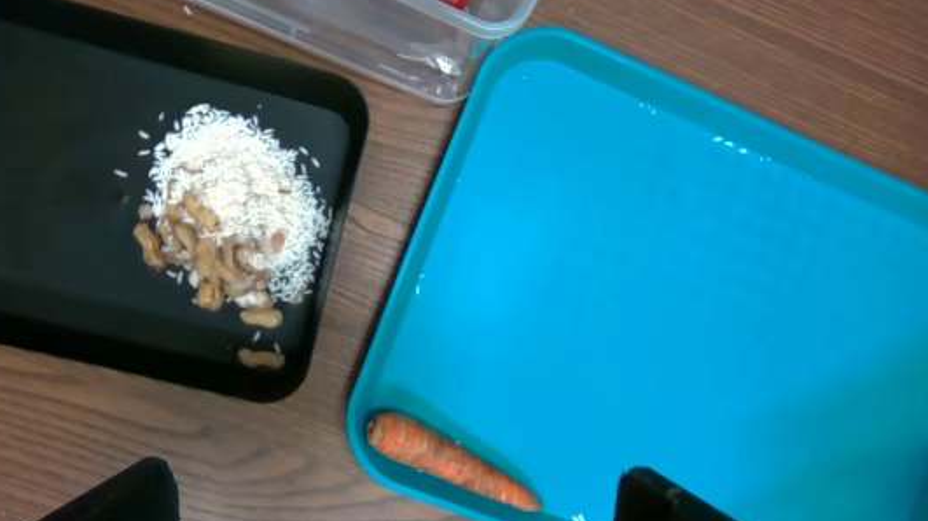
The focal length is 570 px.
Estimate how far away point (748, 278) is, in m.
0.380
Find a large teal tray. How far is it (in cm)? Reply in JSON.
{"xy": [670, 310], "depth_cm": 37.6}
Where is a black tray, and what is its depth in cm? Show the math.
Location: (6, 84)
Edge pixels: (45, 349), (122, 17)
Apparent size = sqrt((122 - 45)^2 + (349 - 17)^2) = 341 px
True size: about 19.9 cm
Distance = focal length * true size / apparent size = 570 * 19.9 / 341 = 33.3 cm
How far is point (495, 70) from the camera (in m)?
0.352
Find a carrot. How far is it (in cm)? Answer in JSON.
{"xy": [402, 437], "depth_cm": 33.4}
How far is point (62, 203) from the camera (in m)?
0.338
